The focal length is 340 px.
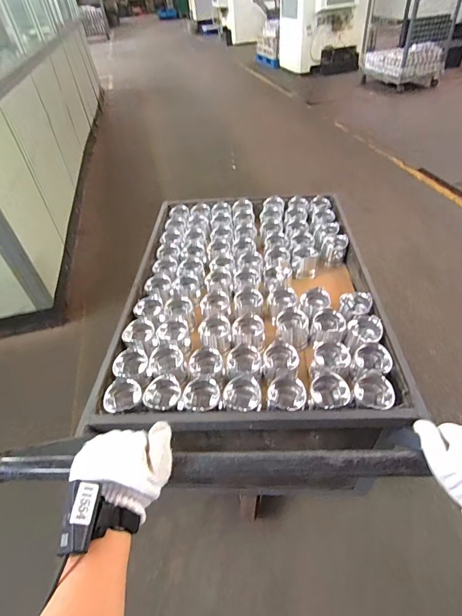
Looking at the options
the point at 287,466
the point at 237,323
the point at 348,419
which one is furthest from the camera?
the point at 237,323

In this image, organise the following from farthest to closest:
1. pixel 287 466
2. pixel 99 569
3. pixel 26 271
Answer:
pixel 26 271, pixel 287 466, pixel 99 569

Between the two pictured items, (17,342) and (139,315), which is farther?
(17,342)

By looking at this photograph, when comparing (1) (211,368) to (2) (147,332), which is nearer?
(1) (211,368)

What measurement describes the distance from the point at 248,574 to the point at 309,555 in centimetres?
21.6

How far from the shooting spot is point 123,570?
0.343 metres

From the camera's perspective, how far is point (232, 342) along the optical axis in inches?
37.39

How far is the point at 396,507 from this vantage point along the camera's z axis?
113.1 cm

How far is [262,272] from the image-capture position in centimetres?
117.8

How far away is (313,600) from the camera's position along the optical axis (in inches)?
39.46

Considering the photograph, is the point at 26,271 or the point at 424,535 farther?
the point at 26,271

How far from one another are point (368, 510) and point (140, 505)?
3.502 feet

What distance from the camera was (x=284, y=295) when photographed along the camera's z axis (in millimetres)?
1078

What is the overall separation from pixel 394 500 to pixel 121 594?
113.6cm

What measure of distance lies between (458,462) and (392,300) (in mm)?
1772

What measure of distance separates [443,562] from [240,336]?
97.0 centimetres

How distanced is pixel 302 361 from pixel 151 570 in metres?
0.857

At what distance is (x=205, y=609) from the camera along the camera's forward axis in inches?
40.01

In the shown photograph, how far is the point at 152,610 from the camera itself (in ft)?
3.252

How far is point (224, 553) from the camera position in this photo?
3.697 feet

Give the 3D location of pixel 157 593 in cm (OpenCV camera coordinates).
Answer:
(-23.2, 90.8, 102.5)

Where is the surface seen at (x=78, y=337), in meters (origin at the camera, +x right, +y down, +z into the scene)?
(-0.830, 0.168, 1.893)

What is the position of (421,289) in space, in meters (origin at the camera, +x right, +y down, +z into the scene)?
(1.118, -0.105, 2.017)
